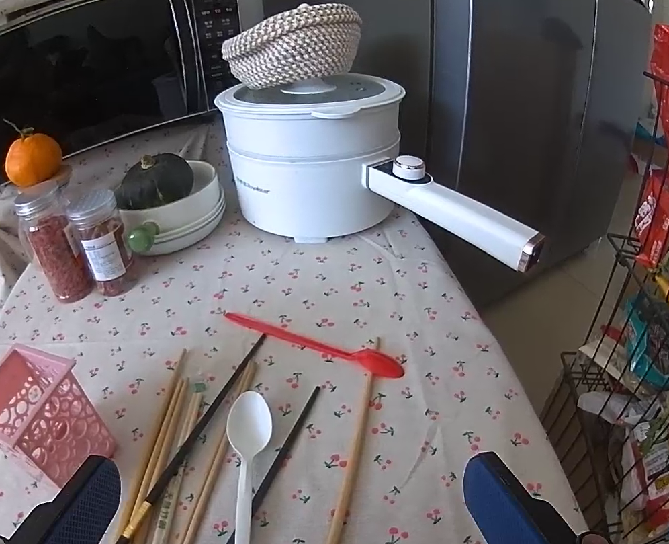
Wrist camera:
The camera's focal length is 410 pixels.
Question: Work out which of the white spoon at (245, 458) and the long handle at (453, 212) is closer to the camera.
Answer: white spoon

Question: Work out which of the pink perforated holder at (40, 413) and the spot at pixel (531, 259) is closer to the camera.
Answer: pink perforated holder at (40, 413)

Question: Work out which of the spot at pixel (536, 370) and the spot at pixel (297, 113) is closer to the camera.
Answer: spot at pixel (297, 113)

